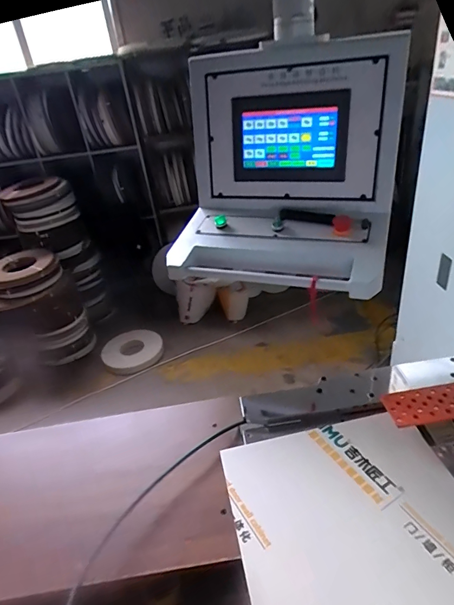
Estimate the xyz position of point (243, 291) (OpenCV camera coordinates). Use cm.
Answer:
(11.2, -7.5, 271.7)

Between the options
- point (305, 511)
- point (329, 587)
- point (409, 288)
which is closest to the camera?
point (329, 587)

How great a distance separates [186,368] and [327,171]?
174.5cm

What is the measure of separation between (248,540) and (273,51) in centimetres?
101.8

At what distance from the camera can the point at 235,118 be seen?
1.014 metres

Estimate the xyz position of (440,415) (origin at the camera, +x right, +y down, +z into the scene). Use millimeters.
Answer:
(392, 208, 738)

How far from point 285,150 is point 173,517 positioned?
0.826 meters

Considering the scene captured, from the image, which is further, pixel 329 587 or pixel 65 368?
pixel 65 368

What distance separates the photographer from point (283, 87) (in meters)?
0.942

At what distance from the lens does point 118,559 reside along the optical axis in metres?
0.643

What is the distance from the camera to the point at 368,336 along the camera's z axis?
2444 mm

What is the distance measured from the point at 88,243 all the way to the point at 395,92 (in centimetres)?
227.0

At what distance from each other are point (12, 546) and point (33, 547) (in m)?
0.048

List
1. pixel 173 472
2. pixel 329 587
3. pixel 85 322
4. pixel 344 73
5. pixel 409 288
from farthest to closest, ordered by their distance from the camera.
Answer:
pixel 85 322, pixel 409 288, pixel 344 73, pixel 173 472, pixel 329 587

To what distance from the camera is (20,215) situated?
8.019 ft

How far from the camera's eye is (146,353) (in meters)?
2.512

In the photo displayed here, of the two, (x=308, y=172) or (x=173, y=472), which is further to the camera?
(x=308, y=172)

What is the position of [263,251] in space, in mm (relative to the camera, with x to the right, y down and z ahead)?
(84, -120, 939)

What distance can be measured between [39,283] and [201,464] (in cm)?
187.9

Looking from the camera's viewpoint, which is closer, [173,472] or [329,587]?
[329,587]

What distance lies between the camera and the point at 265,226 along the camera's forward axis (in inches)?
38.04

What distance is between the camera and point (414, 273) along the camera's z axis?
144.6cm

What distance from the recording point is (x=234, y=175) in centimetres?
102.7
